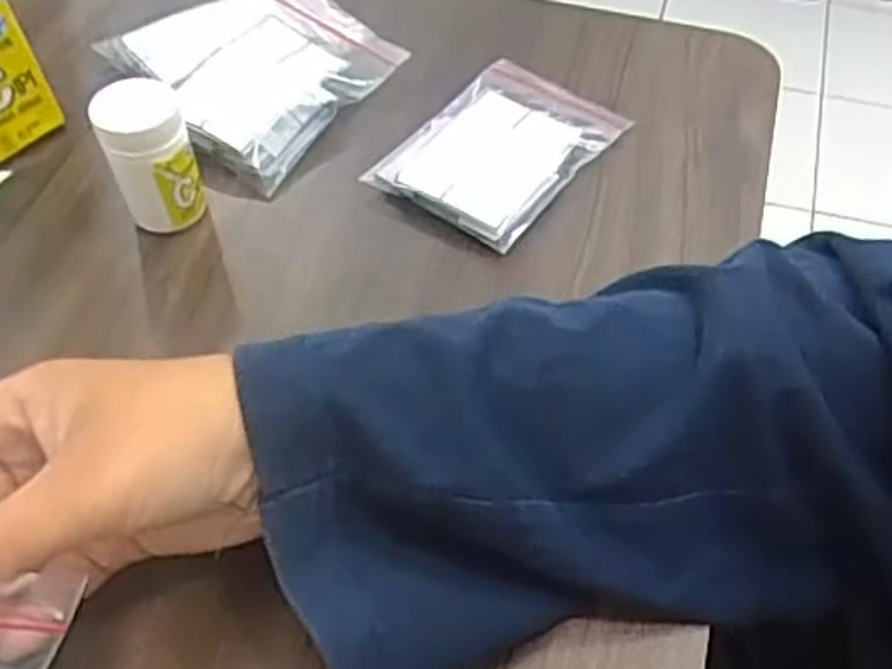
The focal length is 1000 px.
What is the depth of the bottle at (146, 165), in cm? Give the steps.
Edges: (121, 78), (181, 232)
Physical size: about 6.1 cm
Apparent size = sqrt((181 - 121)^2 + (232 - 78)^2) = 165 px
Distance from the camera = focal length * physical size / apparent size = 1000 * 6.1 / 165 = 37.0 cm
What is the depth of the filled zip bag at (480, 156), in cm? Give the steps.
Edges: (362, 180), (629, 122)
Physical size: about 11.5 cm
Apparent size = sqrt((629 - 362)^2 + (180 - 122)^2) = 273 px
Distance from the camera = focal length * physical size / apparent size = 1000 * 11.5 / 273 = 42.1 cm
